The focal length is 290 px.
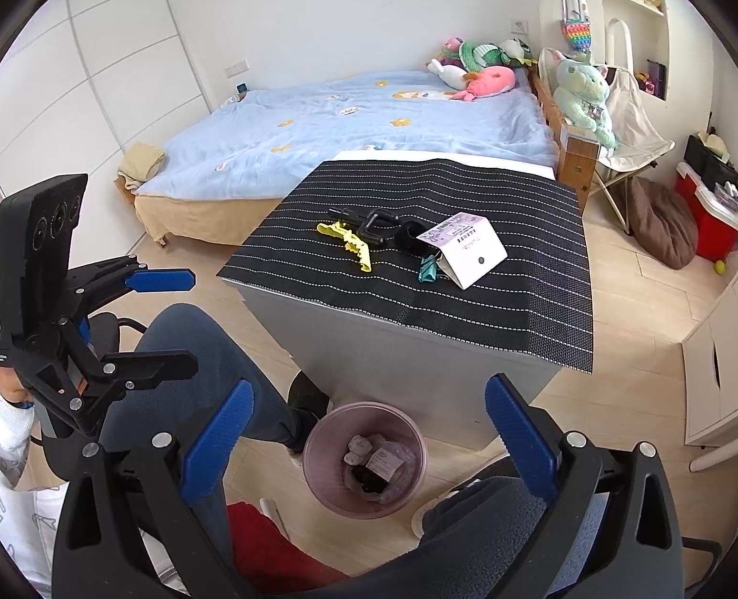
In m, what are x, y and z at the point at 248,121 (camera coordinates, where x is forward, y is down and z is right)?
(1.210, -0.912, -0.618)

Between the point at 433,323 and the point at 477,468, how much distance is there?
0.502 meters

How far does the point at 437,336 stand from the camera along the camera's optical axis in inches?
9.42

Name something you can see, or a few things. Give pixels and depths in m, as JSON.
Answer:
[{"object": "paper packet", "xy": [467, 256], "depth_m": 0.258}, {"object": "mat", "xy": [509, 300], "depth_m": 0.240}]

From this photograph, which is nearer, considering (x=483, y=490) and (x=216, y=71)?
(x=483, y=490)

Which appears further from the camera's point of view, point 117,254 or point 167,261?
point 117,254

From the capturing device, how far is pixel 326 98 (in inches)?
46.60

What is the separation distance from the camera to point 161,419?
21.9cm

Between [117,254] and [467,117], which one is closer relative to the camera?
[467,117]

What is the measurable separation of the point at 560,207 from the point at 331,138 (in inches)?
26.23

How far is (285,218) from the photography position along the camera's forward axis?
395 mm

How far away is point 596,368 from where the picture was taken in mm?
598

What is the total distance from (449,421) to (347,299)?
0.305 metres

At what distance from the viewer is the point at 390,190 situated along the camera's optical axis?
38.8 centimetres

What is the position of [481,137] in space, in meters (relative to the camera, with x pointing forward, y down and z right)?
(0.608, -0.403, 0.280)

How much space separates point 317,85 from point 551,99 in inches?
53.34

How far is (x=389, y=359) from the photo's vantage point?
323 millimetres

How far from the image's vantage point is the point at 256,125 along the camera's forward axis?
1135 millimetres
